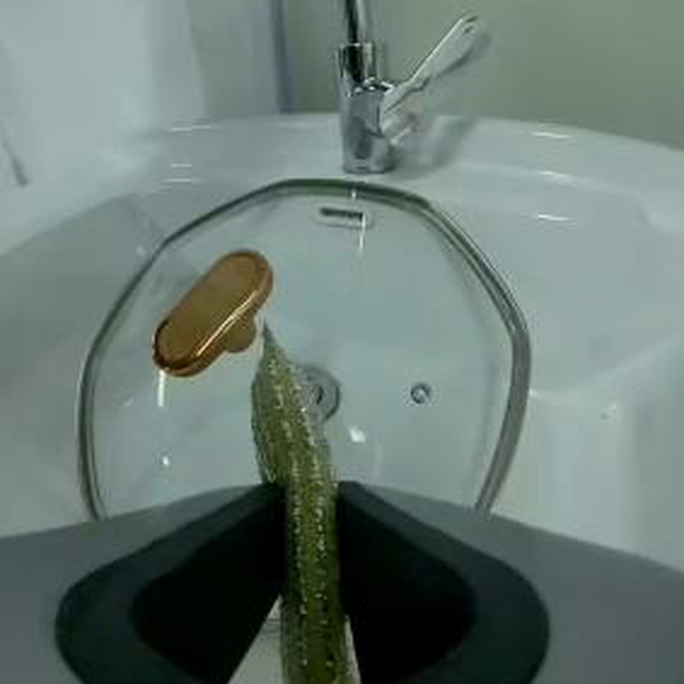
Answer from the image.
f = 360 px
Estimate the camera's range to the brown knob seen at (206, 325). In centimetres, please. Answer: I'd estimate 17.1 cm.
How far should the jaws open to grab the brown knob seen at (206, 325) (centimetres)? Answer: It's about 4.1 cm across.
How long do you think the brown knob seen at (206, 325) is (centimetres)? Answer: About 7.2 cm.
